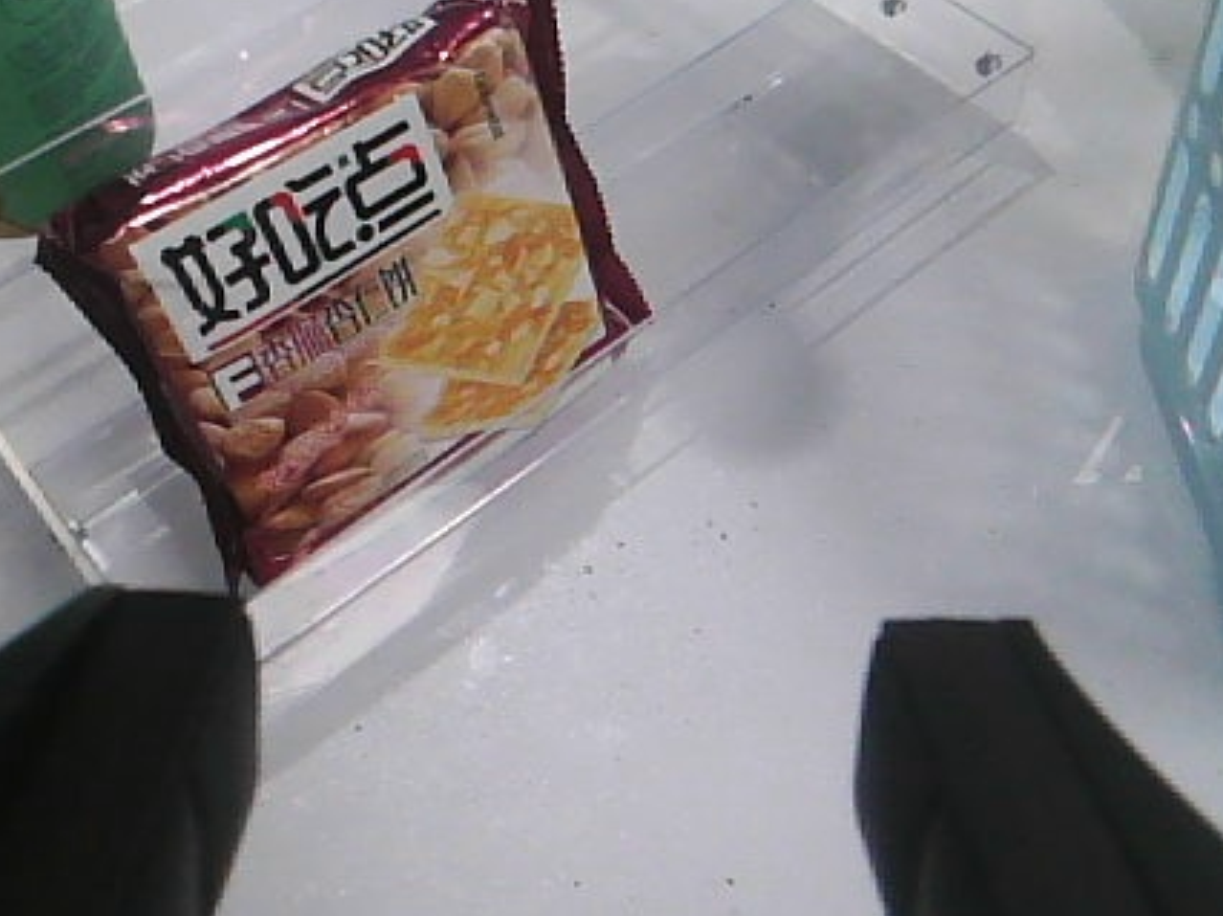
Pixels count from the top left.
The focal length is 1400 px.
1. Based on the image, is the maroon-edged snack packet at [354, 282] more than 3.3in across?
yes
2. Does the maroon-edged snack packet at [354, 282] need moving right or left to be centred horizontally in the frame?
right
